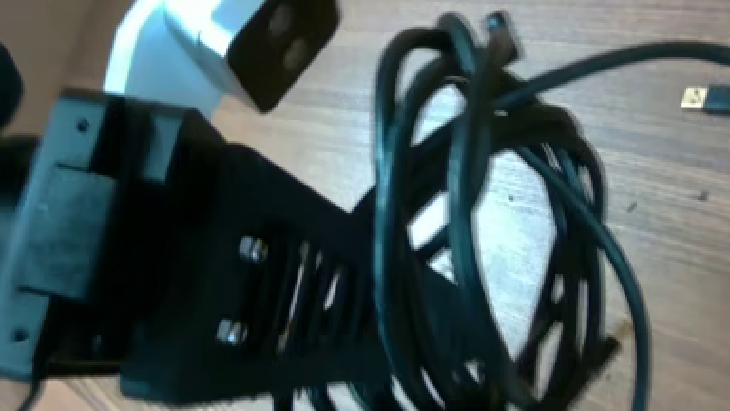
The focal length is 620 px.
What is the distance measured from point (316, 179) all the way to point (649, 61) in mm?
256

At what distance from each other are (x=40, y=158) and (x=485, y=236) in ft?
1.00

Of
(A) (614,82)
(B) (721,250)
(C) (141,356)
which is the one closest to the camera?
(C) (141,356)

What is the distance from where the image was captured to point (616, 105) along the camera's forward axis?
14.58 inches

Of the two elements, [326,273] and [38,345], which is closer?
[38,345]

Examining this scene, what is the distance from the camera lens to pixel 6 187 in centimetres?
16.0

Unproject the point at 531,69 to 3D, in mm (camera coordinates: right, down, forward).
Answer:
(111, -90, 412)

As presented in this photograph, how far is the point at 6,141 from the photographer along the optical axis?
0.17 meters

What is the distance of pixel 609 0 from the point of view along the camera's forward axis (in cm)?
39.2

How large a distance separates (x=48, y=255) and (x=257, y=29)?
0.08m

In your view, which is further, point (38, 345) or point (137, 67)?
point (137, 67)

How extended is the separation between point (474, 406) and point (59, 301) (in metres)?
0.10

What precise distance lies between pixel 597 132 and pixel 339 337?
10.87 inches

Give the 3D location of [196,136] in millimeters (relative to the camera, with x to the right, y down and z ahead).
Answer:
(-39, -16, 147)

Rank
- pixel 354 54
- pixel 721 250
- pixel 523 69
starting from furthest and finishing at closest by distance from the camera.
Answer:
pixel 354 54, pixel 523 69, pixel 721 250

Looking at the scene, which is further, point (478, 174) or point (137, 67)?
point (137, 67)

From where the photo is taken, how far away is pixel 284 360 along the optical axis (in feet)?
0.49

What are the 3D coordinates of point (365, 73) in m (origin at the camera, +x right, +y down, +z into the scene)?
(0.002, -0.104, 0.500)

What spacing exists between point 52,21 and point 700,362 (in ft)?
2.60

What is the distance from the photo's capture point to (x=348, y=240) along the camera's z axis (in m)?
0.16

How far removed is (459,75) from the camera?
0.16m

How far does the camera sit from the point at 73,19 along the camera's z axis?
0.80m

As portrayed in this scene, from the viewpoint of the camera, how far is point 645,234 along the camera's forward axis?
340 millimetres
